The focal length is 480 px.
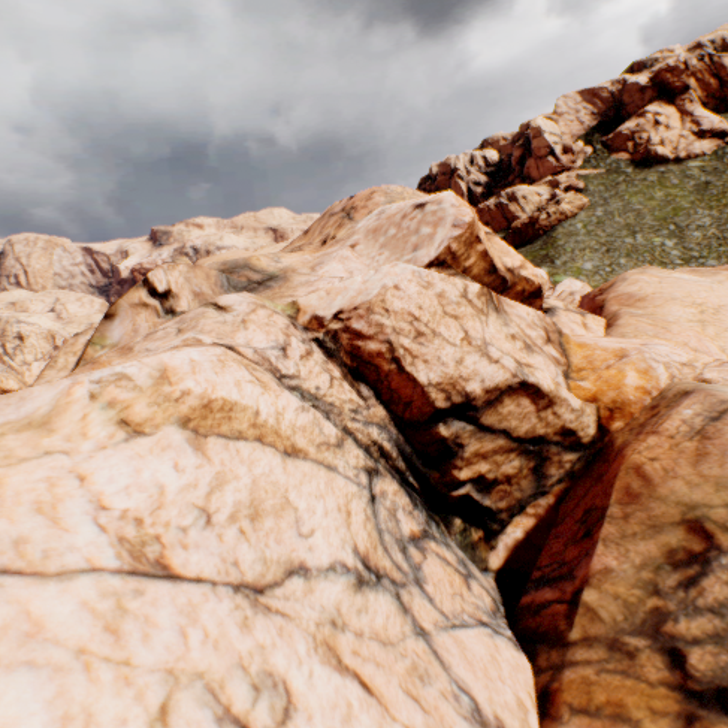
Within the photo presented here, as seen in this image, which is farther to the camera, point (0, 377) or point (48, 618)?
point (0, 377)

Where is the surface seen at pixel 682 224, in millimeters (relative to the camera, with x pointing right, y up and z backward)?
(37219, 16446, -57359)

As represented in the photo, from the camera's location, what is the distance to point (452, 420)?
13532 mm

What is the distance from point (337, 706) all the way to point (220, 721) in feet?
6.13

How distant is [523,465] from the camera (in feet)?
46.5

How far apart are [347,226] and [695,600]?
19147 mm

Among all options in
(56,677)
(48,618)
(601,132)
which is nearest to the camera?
(56,677)

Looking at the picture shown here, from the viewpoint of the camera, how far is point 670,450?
460 inches

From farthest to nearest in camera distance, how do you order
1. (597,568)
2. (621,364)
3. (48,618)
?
1. (621,364)
2. (597,568)
3. (48,618)

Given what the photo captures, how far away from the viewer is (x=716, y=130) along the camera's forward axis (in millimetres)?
65171

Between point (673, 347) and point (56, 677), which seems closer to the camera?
point (56, 677)

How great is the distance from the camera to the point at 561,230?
63146mm

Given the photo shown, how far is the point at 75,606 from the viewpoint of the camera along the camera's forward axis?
16.8 feet

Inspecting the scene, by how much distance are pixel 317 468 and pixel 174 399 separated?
3523mm

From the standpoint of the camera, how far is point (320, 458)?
10990mm

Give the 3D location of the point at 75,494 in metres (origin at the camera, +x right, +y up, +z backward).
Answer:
(-4.14, -1.85, -6.74)

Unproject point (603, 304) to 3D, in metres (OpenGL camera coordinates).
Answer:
(11.97, 3.07, -24.58)

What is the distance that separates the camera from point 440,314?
14232 mm

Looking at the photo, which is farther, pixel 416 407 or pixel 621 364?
pixel 621 364

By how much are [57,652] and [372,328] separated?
1043 centimetres

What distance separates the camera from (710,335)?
20135 millimetres

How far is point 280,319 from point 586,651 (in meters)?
10.6

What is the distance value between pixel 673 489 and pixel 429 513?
19.1 feet
